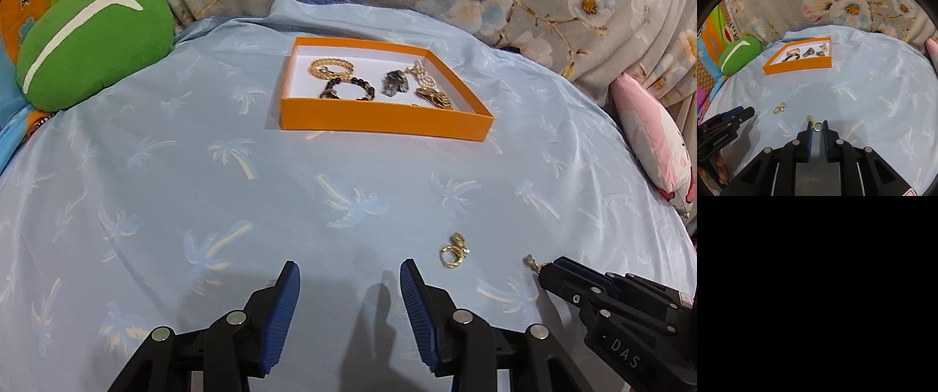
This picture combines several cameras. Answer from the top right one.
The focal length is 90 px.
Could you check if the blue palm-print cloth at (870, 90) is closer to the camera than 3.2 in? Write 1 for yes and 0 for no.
0
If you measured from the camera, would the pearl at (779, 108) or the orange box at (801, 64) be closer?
the pearl
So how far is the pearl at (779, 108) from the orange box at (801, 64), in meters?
0.125 m
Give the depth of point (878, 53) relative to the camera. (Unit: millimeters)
236 mm
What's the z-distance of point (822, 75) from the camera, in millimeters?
204 mm
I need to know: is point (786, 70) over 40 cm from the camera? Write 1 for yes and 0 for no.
0
